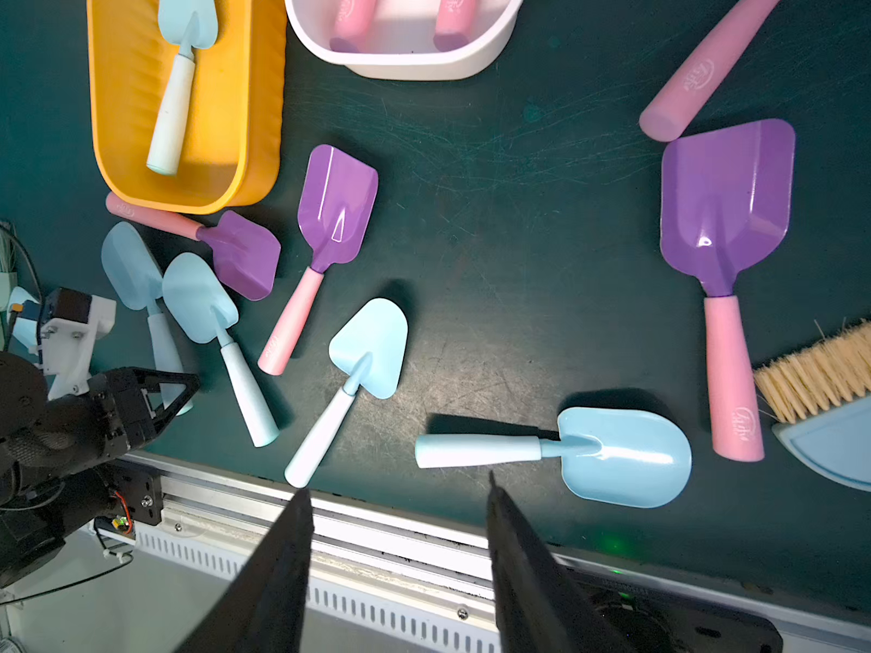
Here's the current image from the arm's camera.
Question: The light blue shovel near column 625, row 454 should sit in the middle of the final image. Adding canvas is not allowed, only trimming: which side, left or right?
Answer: Left.

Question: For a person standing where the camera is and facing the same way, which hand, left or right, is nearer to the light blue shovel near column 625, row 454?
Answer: Right.

